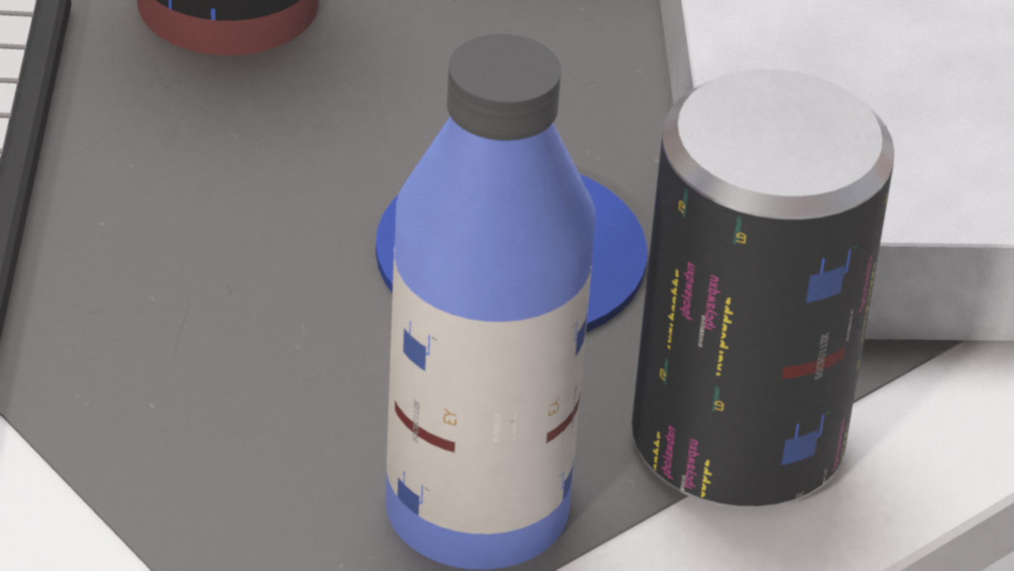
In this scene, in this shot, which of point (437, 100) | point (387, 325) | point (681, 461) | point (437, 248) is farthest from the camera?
point (437, 100)

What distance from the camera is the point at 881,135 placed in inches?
34.84

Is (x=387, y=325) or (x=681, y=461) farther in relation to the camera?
(x=387, y=325)

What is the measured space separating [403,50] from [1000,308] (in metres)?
0.24

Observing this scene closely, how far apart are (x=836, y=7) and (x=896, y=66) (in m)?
0.04

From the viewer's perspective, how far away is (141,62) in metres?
1.09

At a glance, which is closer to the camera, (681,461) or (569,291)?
(569,291)

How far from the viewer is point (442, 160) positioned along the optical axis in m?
0.84

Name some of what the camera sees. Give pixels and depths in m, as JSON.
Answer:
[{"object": "bottle", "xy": [489, 317], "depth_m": 0.853}]

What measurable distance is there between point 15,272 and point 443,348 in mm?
201

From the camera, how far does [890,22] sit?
1.06 m

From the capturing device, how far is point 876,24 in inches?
41.88

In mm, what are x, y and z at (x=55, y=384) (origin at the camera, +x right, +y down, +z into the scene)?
(-140, 31, 968)

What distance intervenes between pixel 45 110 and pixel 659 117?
21.1 cm

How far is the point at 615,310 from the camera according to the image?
39.50 inches

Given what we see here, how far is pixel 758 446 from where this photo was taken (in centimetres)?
92.0

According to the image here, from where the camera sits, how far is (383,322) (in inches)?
39.28

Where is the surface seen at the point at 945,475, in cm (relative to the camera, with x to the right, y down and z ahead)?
(13.5, 5.8, 96.0)
